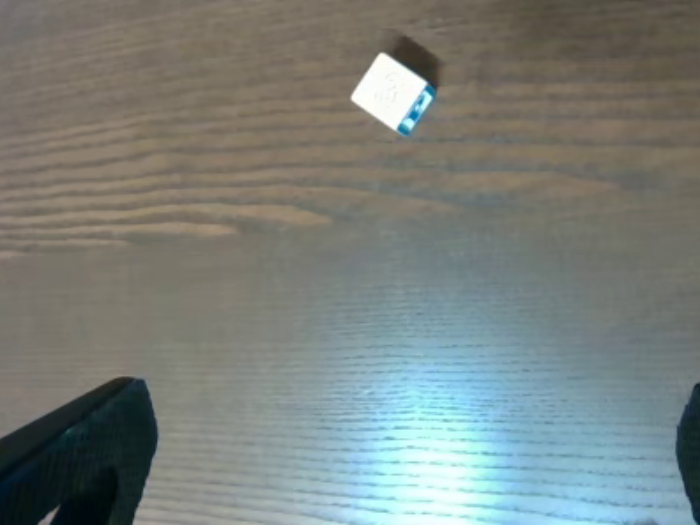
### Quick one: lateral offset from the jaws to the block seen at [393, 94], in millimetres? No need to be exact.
9mm left.

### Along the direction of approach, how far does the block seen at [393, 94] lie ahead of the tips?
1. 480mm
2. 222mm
2.

